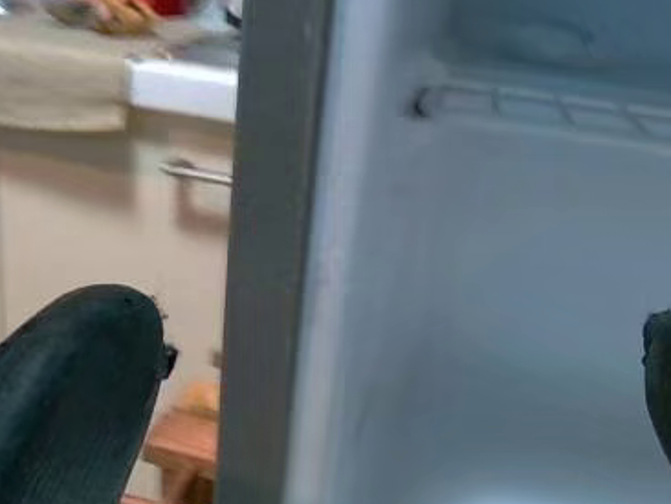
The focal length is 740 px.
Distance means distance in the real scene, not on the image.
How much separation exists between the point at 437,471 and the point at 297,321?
7.48 inches

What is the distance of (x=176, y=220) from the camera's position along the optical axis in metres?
0.681

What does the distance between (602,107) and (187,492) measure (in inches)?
11.31

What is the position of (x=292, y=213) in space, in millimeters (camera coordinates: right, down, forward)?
(-11, -10, 195)

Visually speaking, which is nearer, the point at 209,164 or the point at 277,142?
the point at 277,142

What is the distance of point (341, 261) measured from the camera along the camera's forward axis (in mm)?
197

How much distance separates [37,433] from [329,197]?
0.132 m

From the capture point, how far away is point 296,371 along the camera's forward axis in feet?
0.689

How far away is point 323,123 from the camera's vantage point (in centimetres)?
18.6

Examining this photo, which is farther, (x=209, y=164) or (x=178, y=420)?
(x=209, y=164)

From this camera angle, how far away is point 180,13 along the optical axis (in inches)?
40.59

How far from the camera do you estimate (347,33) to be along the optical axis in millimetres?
178

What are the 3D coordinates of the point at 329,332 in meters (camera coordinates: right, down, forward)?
(-0.002, 0.022, 0.205)

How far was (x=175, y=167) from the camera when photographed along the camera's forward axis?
66.2cm

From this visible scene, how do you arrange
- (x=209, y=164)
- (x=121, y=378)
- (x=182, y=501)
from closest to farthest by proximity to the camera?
(x=121, y=378) < (x=182, y=501) < (x=209, y=164)

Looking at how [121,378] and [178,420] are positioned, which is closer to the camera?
[121,378]

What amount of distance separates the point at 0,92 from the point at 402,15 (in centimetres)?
56.3

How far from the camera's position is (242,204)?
0.198 m

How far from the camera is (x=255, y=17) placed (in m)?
0.181

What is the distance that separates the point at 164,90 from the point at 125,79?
3.5 centimetres

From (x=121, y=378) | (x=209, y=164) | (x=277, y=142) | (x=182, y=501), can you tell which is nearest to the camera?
(x=121, y=378)

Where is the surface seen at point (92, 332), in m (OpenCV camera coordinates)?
(-0.027, 0.009, 0.081)

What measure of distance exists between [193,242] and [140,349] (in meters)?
0.600
